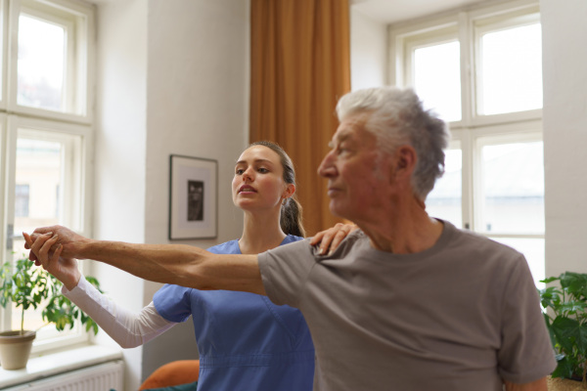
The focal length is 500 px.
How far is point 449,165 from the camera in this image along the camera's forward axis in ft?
11.3

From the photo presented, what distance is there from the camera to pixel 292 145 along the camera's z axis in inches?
136

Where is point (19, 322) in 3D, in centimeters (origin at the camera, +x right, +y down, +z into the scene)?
(-161, 74, 293)

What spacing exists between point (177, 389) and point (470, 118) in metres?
2.41

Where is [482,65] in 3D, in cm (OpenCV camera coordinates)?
(126, -87, 334)

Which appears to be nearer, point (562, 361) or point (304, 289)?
point (304, 289)

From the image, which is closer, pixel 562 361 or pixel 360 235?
pixel 360 235

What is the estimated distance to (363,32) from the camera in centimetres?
345

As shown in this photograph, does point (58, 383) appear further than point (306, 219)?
No

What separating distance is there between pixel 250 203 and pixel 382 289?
2.28ft

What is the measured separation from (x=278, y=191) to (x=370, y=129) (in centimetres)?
74

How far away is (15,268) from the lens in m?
2.89

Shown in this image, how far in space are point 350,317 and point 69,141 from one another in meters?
2.81

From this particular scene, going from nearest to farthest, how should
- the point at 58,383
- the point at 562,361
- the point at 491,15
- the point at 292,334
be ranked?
the point at 292,334
the point at 562,361
the point at 58,383
the point at 491,15

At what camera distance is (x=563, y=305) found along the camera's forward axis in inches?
81.1

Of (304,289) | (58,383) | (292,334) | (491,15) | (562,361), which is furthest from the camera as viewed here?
(491,15)

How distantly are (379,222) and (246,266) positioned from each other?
321mm

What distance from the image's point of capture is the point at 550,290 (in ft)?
7.02

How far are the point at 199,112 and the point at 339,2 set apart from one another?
1186 millimetres

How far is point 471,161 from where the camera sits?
3295mm

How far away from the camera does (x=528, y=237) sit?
3.10 m

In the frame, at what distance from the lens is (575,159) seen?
7.74 feet

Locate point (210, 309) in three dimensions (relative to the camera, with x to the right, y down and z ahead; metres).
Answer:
(-0.24, 0.33, 1.44)
